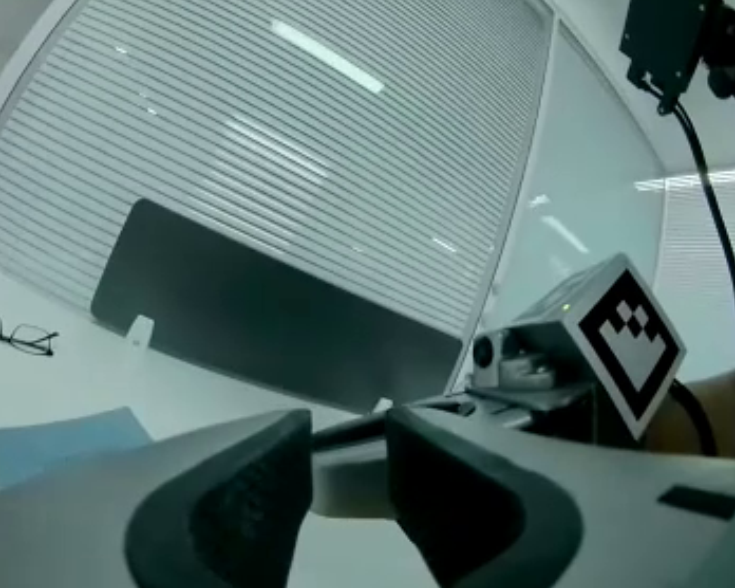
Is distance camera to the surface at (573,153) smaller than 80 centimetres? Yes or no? no
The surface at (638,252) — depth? 135.1 centimetres
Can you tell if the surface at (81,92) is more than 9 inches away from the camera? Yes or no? yes
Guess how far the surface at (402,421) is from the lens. 10.3 centimetres
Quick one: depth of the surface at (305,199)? 64.0 centimetres
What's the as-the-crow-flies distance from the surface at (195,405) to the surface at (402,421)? 43.3 centimetres
